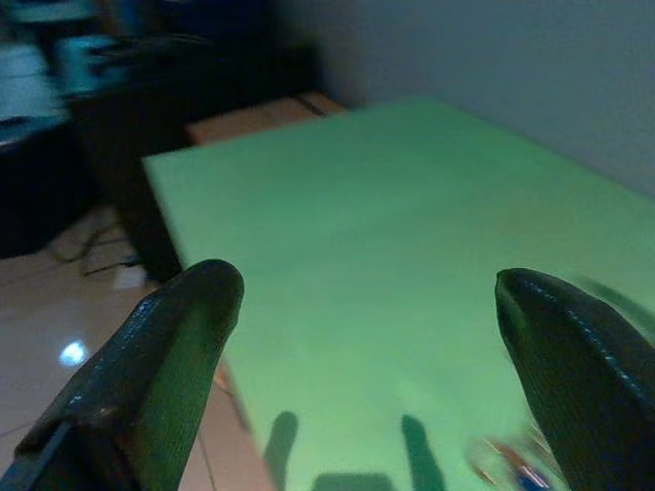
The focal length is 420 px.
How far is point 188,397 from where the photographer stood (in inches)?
2.96

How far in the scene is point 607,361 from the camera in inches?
2.54

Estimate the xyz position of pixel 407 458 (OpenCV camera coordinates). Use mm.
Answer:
(45, 126, 248)

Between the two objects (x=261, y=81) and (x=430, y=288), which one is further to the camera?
(x=261, y=81)

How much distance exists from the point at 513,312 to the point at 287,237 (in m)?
0.333

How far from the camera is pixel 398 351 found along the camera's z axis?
0.305 metres

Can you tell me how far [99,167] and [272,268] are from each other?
691mm

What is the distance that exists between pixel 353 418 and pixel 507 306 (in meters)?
0.199

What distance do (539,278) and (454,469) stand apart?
19.9 cm

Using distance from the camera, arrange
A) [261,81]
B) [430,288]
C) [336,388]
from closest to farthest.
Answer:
[336,388] < [430,288] < [261,81]

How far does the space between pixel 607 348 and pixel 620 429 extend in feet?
0.039

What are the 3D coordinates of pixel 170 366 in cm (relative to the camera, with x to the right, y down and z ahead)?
(-2.6, 1.9, 6.7)

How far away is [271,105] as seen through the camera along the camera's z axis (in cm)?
94.1

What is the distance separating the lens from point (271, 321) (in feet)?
1.081

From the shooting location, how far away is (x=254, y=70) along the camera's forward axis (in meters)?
0.907

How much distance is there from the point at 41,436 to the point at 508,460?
25.7 centimetres

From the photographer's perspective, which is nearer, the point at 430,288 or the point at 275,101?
the point at 430,288

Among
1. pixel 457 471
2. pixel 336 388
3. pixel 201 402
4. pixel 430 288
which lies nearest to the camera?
pixel 201 402

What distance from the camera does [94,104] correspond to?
2.692 feet

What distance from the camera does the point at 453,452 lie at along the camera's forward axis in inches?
9.82

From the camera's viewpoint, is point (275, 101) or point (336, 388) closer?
point (336, 388)

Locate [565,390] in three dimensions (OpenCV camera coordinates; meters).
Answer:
(0.042, 0.025, 0.074)

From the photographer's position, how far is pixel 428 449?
0.252 m
